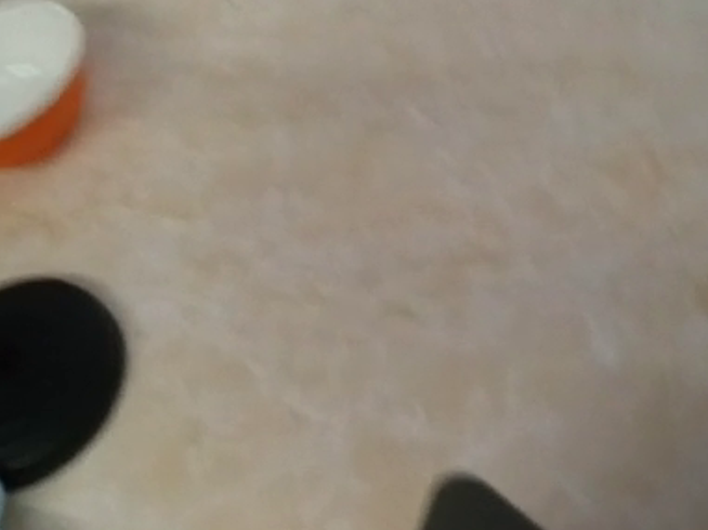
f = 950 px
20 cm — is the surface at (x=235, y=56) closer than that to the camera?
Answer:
No.
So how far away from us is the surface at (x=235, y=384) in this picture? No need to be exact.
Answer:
Approx. 43 cm.
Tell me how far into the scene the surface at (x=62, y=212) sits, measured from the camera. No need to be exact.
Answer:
Approx. 51 cm.
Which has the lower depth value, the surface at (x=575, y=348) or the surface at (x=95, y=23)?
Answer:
The surface at (x=575, y=348).
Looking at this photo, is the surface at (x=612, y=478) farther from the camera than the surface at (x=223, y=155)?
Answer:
No.
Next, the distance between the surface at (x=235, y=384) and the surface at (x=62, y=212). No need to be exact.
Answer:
Approx. 16 cm.
